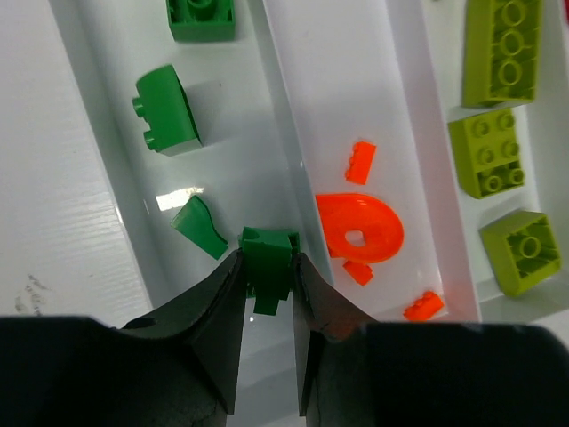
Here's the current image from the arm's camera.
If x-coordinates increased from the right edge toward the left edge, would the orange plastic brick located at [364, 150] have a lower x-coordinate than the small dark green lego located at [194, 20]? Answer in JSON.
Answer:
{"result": "yes"}
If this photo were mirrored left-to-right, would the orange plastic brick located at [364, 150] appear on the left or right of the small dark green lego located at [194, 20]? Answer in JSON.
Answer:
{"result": "left"}
